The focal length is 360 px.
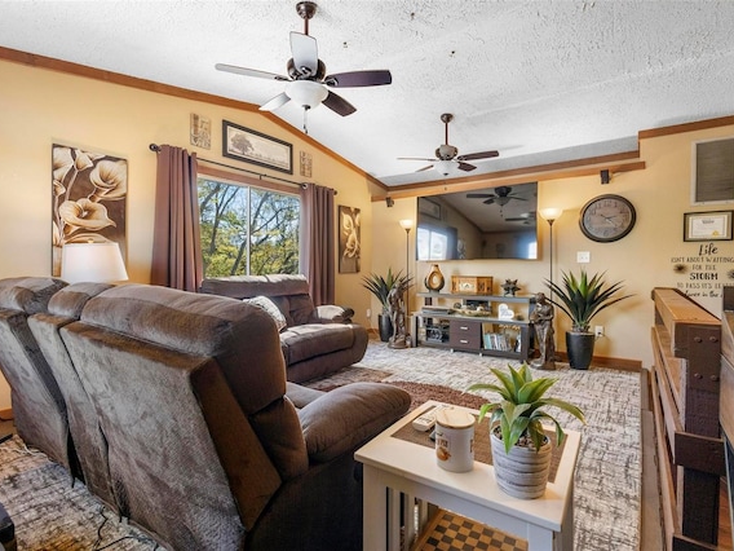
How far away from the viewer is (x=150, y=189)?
351 cm

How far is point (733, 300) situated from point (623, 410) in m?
1.95

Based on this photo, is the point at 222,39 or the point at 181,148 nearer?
the point at 222,39

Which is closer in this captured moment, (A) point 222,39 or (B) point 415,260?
(A) point 222,39

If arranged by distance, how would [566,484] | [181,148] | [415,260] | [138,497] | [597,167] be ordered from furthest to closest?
[415,260]
[597,167]
[181,148]
[138,497]
[566,484]

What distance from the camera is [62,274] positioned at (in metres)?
2.67

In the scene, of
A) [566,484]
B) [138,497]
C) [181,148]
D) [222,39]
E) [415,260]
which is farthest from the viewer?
[415,260]

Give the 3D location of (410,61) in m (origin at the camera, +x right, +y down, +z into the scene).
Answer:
(0.38, -1.87, 3.18)

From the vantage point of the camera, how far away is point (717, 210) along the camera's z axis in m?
3.78

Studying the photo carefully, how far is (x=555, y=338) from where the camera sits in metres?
4.43

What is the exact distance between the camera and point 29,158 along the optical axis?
2782mm

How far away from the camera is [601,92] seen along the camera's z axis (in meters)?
3.44

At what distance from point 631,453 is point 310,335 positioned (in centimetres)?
247

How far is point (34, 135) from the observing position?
2.80 metres

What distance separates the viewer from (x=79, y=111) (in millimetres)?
3027

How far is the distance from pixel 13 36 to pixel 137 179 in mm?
1209

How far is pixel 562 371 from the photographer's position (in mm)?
3963

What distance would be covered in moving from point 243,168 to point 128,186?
4.24 feet

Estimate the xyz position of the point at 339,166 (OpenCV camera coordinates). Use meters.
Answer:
(-0.43, -1.68, 5.60)

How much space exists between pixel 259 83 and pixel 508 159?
330 cm

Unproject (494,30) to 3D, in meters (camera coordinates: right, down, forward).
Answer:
(0.96, -1.84, 2.75)

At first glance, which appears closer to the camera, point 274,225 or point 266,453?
point 266,453

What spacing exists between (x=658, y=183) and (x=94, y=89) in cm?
566
